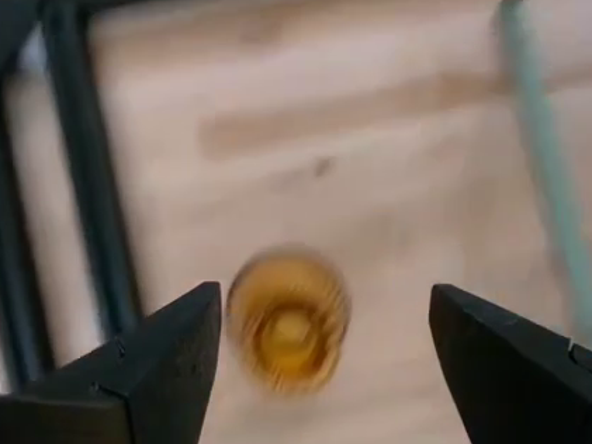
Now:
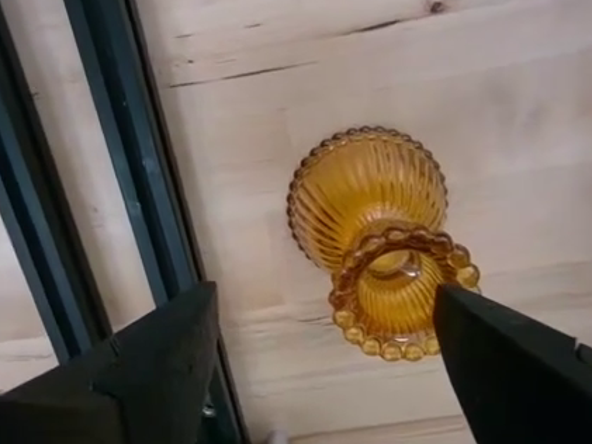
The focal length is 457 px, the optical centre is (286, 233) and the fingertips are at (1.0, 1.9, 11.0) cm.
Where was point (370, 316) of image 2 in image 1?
[280, 367]
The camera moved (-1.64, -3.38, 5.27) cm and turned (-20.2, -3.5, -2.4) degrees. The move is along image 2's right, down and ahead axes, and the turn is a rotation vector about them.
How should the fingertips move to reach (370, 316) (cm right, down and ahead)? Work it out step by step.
Same point in image 1: (280, 367)
Lens distortion: small
Corrected for the turn = (280, 367) rotated by (20.2, 3.5, 2.4) degrees = (306, 202)
Disparity in y = 202 - 316 = -114 px
Pixels from centre = 202 - 233 = -31 px
Depth = (focal length · move down - pixels from centre · move ahead) / disparity = (457 · (-3.38) - (-31) · 5.27) / (-114) = (-1544.66 - (-163.37)) / (-114) = -1381.29 / (-114) = 12.1 cm
Right of the camera = (x - centre x) · depth / focal length = (370 - 286) · 12.1 / 457 = 2.2 cm
Down from the camera = (y - centre y) · depth / focal length = (316 - 233) · 12.1 / 457 = 2.2 cm
Offset = (right, down, depth) - fingertips = (2.2, 2.2, 12.1) - (1.0, 1.9, 11.0) = (1.2, 0.3, 1.1) cm
Between the fingers? maybe
